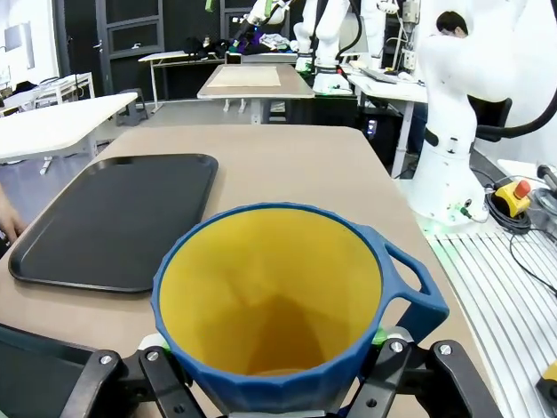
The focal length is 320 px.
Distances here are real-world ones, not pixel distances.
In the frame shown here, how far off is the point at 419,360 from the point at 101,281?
335 millimetres

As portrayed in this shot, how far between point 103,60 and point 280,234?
5.140 meters

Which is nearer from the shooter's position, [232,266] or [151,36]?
[232,266]

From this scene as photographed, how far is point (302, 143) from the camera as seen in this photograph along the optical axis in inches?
26.45

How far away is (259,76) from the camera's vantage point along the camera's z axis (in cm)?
197.6

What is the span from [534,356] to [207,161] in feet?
2.179

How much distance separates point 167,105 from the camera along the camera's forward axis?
13.567 feet

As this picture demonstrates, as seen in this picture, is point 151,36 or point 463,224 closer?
point 463,224

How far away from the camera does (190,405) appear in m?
0.073

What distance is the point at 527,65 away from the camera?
1933 mm

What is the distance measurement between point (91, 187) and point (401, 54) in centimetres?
485.7

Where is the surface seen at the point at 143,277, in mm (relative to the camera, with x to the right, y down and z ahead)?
(-148, 74, 327)

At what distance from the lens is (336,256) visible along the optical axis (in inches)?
5.19

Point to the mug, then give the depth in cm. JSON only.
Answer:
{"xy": [276, 303], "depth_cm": 15.5}

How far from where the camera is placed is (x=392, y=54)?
4.242 metres

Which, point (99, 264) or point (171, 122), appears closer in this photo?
point (99, 264)

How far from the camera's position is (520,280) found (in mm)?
510

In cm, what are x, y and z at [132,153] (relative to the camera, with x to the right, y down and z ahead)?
(-30.7, -11.8, 62.6)
